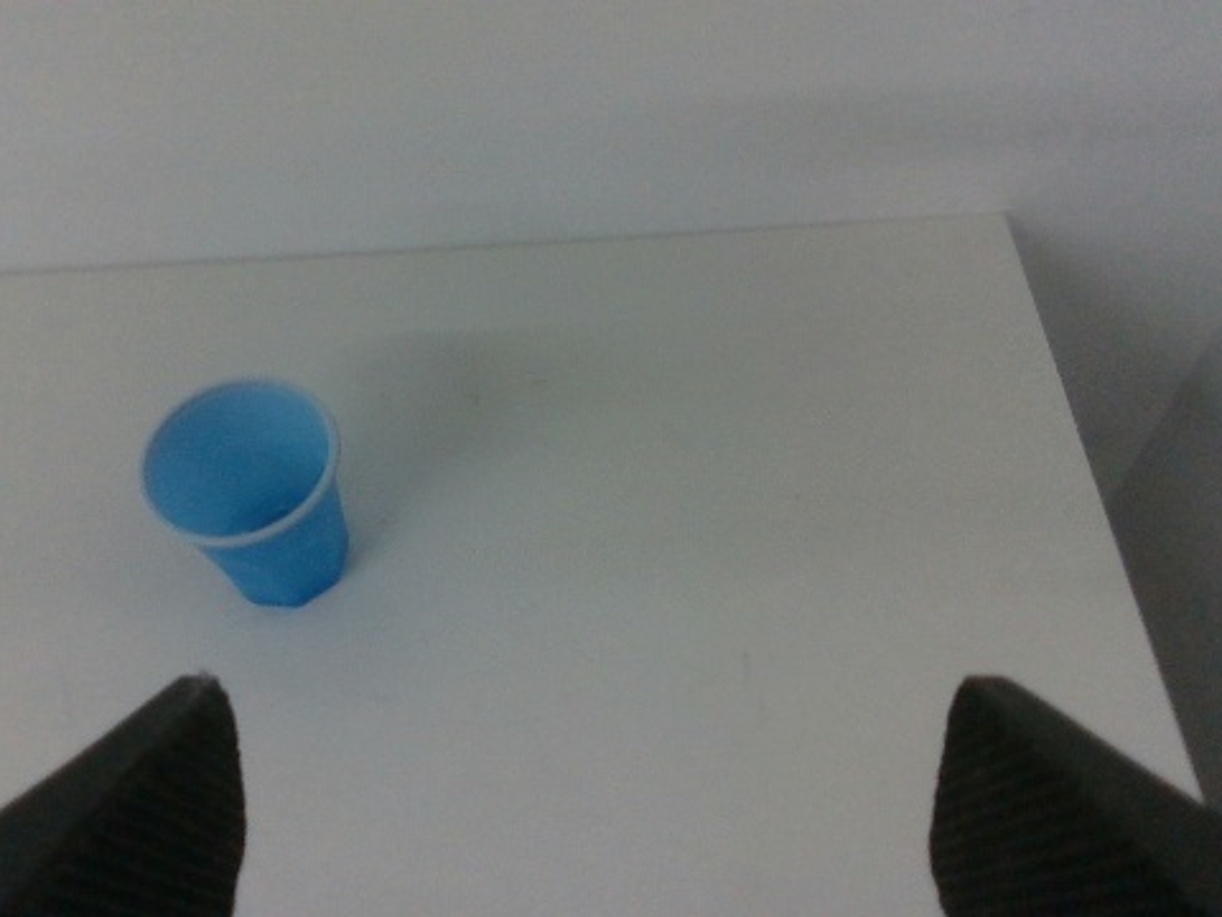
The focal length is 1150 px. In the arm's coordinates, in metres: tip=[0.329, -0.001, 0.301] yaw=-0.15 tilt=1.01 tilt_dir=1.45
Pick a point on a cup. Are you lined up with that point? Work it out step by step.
Cup: pixel (253, 497)
Spot straight below the gripper: below the picture
Offset right in the picture ≈ -0.134 m
Offset up in the picture ≈ 0.233 m
Picture right, in the arm's axes = (cos(yaw), sin(yaw)) = (cos(-0.15), sin(-0.15)) = (0.989, -0.149)
Picture up, in the arm's axes = (-sin(yaw), cos(yaw)) = (0.149, 0.989)
Move = offset right · picture right + offset up · picture up = -0.134 · (0.989, -0.149) + 0.233 · (0.149, 0.989) = (-0.098, 0.250) m
Goal = tip + move = (0.329, -0.001) + (-0.098, 0.250) = (0.231, 0.249) m
Distance to move = √((-0.098)² + 0.250²) = 0.269 m
Lined up (within 0.02 m)? 0.269 ≥ 0.02, so no
